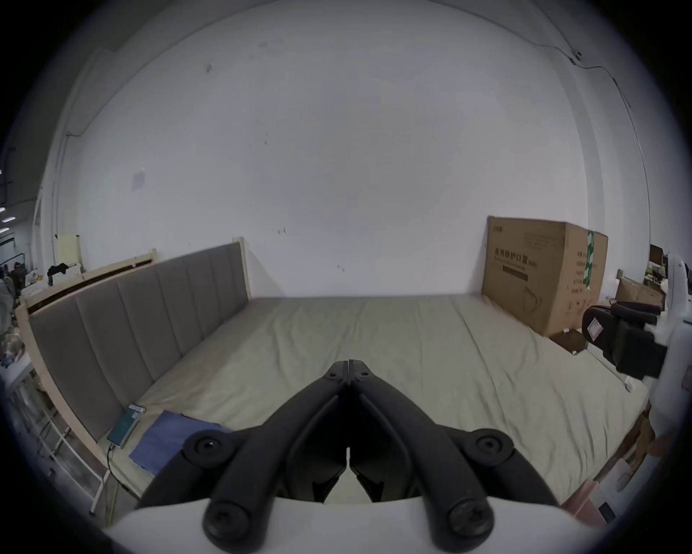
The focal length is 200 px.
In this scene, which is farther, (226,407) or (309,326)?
(309,326)

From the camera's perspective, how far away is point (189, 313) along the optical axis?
2.130 feet

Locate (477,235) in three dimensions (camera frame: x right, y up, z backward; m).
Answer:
(0.811, 0.264, -1.087)

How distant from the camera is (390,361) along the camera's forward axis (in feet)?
1.992

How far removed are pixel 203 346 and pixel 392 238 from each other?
1.065m

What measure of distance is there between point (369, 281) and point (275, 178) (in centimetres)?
81.4

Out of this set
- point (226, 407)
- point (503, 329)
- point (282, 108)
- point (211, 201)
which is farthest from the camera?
point (211, 201)

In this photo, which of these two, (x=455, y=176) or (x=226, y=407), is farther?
(x=455, y=176)

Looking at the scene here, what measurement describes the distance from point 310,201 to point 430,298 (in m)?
0.873

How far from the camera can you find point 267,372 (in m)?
0.557

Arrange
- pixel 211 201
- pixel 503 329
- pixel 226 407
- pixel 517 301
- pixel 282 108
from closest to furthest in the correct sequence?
pixel 226 407 → pixel 503 329 → pixel 517 301 → pixel 282 108 → pixel 211 201

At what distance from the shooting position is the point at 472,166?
96.8cm

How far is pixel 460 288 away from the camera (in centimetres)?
118.1

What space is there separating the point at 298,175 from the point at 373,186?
417 mm

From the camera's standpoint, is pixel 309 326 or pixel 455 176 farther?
pixel 455 176

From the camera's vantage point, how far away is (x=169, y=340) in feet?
1.722

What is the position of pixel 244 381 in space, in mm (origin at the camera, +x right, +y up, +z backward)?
(-298, -304, -505)

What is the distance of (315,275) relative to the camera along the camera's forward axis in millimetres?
1188

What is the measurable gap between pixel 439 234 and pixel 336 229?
59.4 cm

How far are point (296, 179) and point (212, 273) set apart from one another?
2.189 ft

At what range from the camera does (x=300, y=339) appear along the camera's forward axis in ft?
2.435

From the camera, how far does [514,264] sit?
846 millimetres

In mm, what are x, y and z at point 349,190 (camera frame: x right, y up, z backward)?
(17, 473, -1052)
